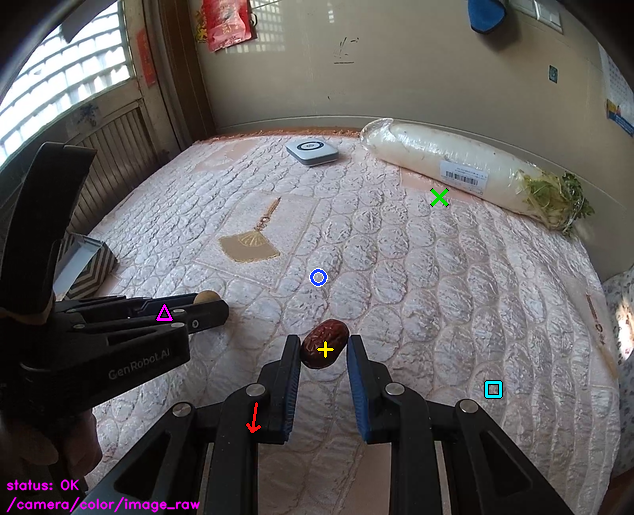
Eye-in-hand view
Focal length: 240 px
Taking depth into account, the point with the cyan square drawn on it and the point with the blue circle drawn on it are 0.157 m apart.
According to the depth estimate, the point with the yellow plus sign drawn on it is 0.114 m from the camera.
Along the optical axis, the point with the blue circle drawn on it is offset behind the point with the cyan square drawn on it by 0.076 m.
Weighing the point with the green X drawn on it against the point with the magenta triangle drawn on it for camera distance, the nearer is the point with the magenta triangle drawn on it.
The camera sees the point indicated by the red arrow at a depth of 0.063 m.
